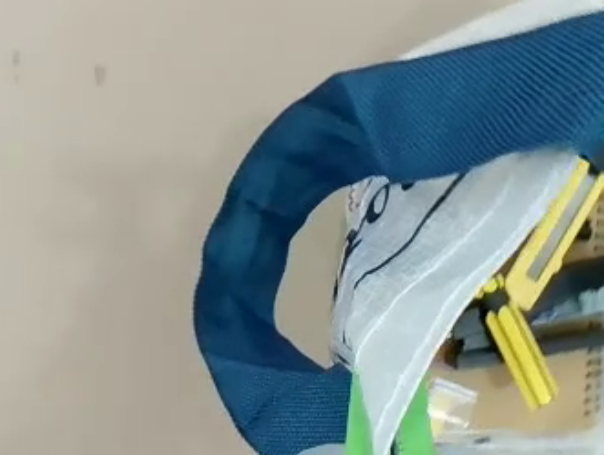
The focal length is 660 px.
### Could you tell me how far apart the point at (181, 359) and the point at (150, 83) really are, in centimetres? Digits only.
16.8

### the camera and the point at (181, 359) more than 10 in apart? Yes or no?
Yes

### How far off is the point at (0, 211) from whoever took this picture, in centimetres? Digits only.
38.8

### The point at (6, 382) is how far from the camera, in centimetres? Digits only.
38.9

